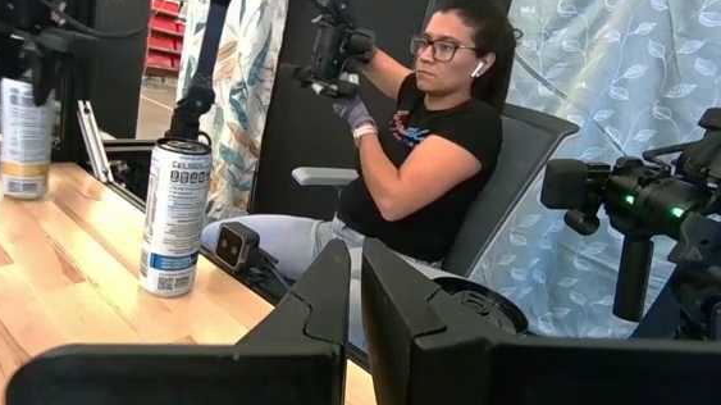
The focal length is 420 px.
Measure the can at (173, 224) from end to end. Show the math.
Actual span ≈ 16.3 cm
Edges: (166, 297), (183, 140)
Span in the image = sqrt((183 - 166)^2 + (297 - 140)^2) = 158 px
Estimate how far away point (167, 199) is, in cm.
40.1
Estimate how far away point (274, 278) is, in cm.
49.2
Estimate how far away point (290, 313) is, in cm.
6.7
